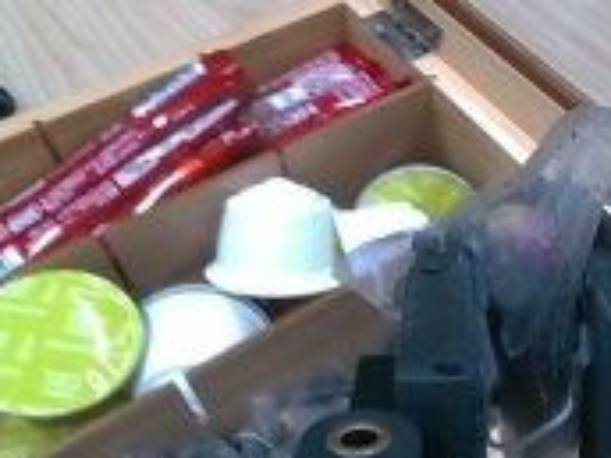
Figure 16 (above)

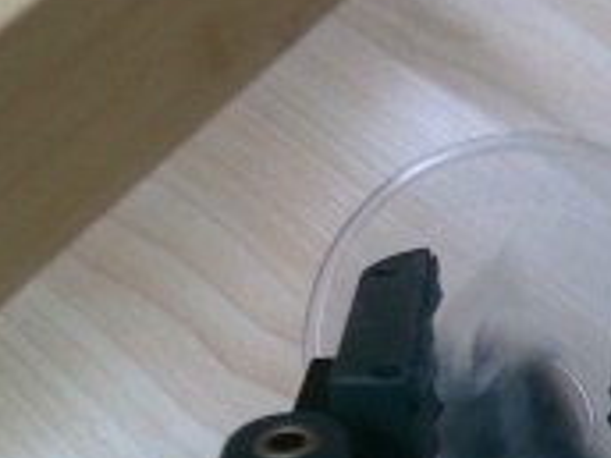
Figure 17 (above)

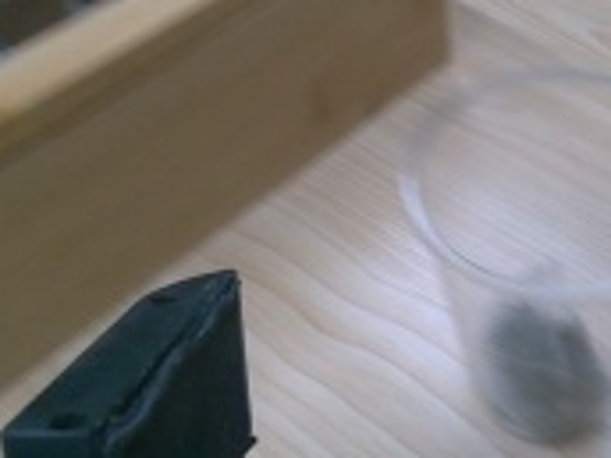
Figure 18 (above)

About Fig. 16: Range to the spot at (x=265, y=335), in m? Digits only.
0.244
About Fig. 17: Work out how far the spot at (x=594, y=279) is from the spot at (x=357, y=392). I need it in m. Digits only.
0.153
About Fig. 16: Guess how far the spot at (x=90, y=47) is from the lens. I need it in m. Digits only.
0.482
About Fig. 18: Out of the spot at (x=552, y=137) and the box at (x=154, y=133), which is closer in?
spot at (x=552, y=137)
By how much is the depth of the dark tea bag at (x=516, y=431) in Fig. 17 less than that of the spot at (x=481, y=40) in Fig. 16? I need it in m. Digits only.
0.108
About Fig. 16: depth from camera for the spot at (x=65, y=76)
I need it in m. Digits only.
0.467
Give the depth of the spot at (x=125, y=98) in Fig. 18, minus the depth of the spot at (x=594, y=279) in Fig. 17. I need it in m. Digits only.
0.042
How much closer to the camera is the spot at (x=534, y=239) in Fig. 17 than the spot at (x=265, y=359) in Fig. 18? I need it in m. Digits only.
0.049
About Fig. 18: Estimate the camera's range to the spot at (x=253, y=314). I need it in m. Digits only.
0.275
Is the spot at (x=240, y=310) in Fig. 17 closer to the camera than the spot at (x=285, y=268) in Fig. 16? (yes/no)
Yes
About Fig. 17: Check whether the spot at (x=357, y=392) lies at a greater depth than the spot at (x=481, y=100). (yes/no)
No
